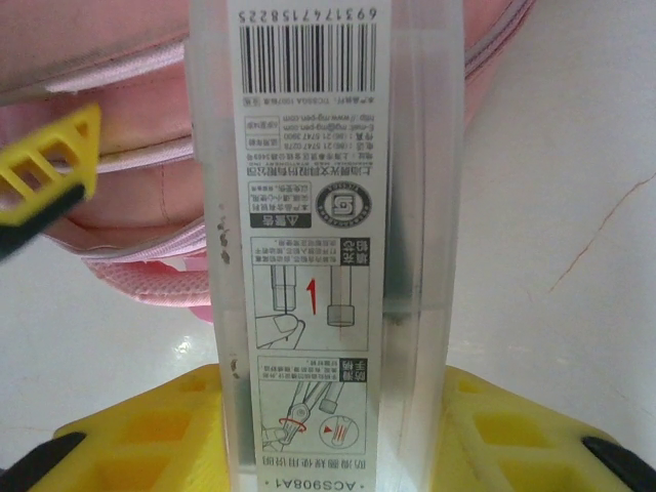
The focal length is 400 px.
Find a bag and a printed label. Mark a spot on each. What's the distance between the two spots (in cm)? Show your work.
Bag: pixel (80, 53), depth ≈ 14.1 cm
Printed label: pixel (311, 58), depth ≈ 6.3 cm
Gap across the image ≈ 9.3 cm
Depth gap = 14.1 - 6.3 = 7.8 cm
Distance = √(gap across the image² + depth gap²) = √(9.3² + 7.8²) = 12.1 cm
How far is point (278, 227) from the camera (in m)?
0.070
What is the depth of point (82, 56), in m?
0.142
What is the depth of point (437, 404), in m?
0.076
